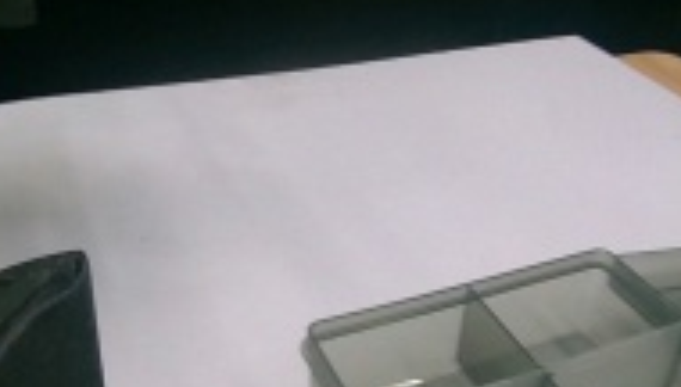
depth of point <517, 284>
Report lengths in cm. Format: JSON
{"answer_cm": 29.2}
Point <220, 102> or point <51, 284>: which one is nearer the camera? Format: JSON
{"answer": "point <51, 284>"}
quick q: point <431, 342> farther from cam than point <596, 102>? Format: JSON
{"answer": false}
